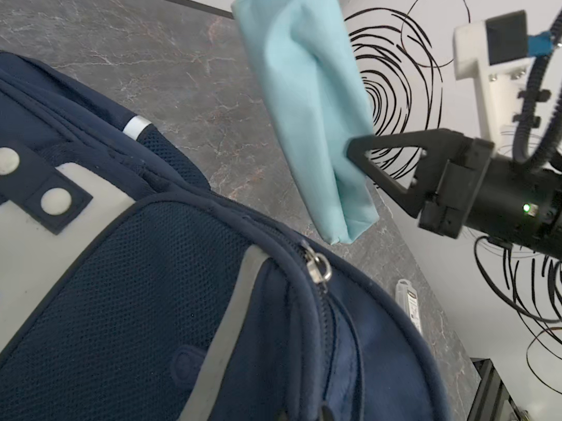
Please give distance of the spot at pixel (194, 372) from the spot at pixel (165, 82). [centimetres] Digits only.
37.5

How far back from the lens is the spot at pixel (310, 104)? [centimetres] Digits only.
27.2

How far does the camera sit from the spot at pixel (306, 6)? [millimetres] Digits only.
243

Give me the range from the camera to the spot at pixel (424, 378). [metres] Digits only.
0.121

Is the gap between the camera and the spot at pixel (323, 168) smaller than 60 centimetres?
Yes

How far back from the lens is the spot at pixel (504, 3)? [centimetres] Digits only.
52.9

